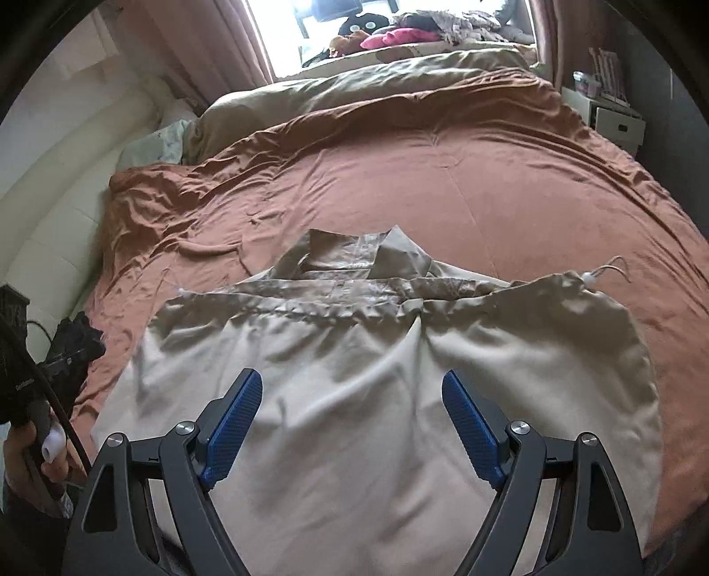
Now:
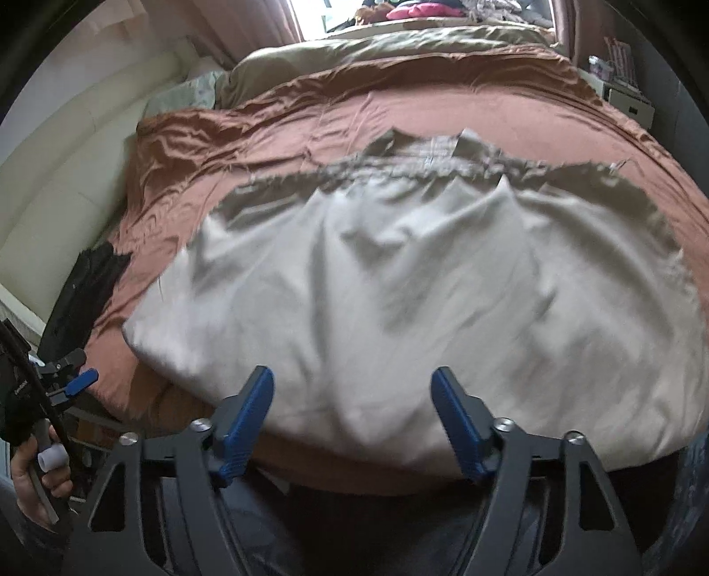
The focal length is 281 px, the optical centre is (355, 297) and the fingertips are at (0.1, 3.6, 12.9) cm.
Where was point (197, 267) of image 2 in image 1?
[139, 389]
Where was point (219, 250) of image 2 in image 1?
[153, 376]
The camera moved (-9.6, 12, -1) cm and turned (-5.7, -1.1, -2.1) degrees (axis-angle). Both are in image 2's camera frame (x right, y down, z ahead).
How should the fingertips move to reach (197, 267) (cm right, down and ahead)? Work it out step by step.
Match in image 1: (139, 389)
Lens distortion: too large to triangulate
Estimated depth ≈ 28.9 cm
Right of the camera ≈ -18.4 cm
Down from the camera ≈ -3.5 cm
From the fingertips = (right, down, depth) − fingertips = (-18.4, -3.5, 28.9) − (0.1, 3.6, 12.9) = (-18.5, -7.1, 16.0) cm
Is that point where the fingertips would close? no
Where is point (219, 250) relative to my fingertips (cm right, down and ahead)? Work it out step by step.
Match in image 1: (153, 376)
Lens distortion: too large to triangulate
Estimated depth ≈ 29.4 cm
Right of the camera ≈ -15.7 cm
Down from the camera ≈ -5.5 cm
From the fingertips = (right, down, depth) − fingertips = (-15.7, -5.5, 29.4) − (0.1, 3.6, 12.9) = (-15.8, -9.1, 16.5) cm
Is that point where the fingertips would close? no
